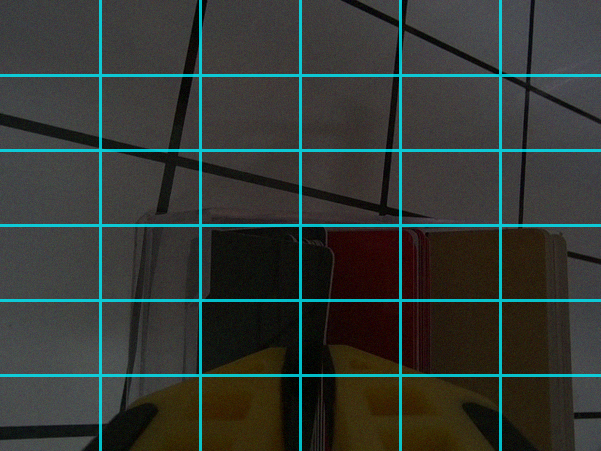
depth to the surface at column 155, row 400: 7 cm
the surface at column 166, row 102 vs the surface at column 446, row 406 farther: The surface at column 166, row 102
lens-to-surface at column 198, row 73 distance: 15 cm
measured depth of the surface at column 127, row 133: 14 cm
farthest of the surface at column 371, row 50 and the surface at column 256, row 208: The surface at column 371, row 50
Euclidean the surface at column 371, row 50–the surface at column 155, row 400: 18 cm
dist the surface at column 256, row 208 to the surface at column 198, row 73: 6 cm
